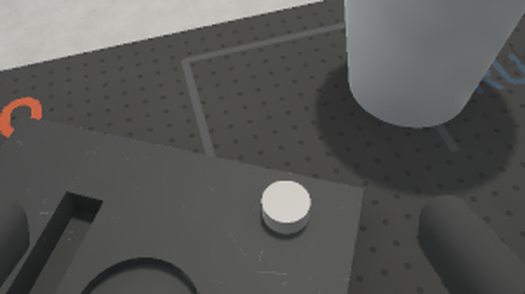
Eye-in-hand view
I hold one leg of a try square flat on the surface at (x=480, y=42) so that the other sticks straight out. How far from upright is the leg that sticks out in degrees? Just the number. 82
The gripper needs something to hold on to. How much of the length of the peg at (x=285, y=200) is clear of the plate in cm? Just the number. 0.8
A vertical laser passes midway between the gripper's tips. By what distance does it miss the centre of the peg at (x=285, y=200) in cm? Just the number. 3.5
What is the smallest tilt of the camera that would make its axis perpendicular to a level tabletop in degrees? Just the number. 37
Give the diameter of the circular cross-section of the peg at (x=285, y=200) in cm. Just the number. 1.6
